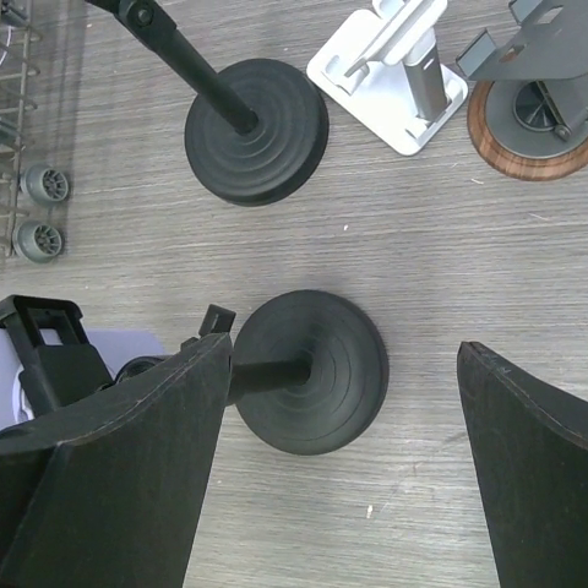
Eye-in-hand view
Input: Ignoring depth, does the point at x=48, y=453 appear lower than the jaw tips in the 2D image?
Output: yes
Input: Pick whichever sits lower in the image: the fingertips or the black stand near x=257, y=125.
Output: the fingertips
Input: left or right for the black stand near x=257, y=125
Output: left
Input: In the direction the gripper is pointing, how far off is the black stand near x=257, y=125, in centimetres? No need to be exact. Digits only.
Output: 23
